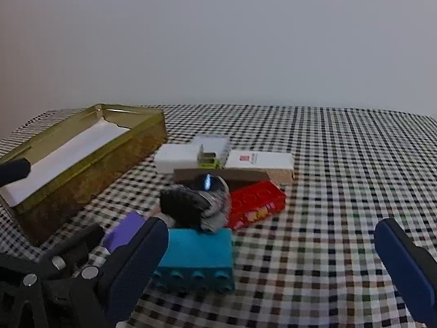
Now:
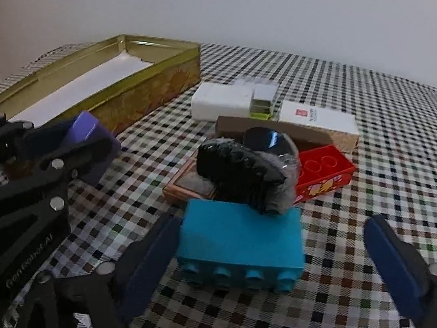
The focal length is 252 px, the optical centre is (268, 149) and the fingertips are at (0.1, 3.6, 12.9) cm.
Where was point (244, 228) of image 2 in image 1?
[190, 244]
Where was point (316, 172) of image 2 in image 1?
[252, 202]
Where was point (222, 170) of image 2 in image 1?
[175, 207]
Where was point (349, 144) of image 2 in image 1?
[286, 178]
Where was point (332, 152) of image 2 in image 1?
[267, 186]
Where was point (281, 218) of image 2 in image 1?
[214, 234]
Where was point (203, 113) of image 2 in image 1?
[164, 168]
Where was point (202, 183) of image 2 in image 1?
[166, 220]
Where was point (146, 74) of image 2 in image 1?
[122, 140]
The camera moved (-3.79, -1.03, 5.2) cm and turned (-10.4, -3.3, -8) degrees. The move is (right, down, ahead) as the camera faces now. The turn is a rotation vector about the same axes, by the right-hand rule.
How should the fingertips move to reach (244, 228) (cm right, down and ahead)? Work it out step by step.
In image 1: (190, 244)
Lens distortion: too large to triangulate
Estimated depth ≈ 11.2 cm
Right of the camera ≈ -1.1 cm
Down from the camera ≈ 3.7 cm
From the fingertips = (right, down, depth) - fingertips = (-1.1, 3.7, 11.2) - (0.1, 3.6, 12.9) = (-1.2, 0.1, -1.7) cm
If I closed now, would that point be between the fingertips? yes
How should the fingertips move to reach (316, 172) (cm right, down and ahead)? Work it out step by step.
In image 1: (252, 202)
Lens distortion: small
Corrected for the turn = (252, 202) rotated by (10.4, 3.3, 8) degrees = (263, 154)
Disparity in x = 263 - 316 = -53 px
Pixels from centre = 263 - 268 = -5 px
Depth = (focal length · move right - pixels from centre · move ahead) / disparity = (252 · (-3.79) - (-5) · 5.2) / (-53) = (-955.08 - (-26)) / (-53) = -929.08 / (-53) = 17.5 cm
Right of the camera = (x - centre x) · depth / focal length = (316 - 268) · 17.5 / 252 = 3.3 cm
Down from the camera = (y - centre y) · depth / focal length = (172 - 149) · 17.5 / 252 = 1.6 cm
From the fingertips = (right, down, depth) - fingertips = (3.3, 1.6, 17.5) - (0.1, 3.6, 12.9) = (3.2, -2.0, 4.6) cm
If I closed now, would that point be between the fingertips? no
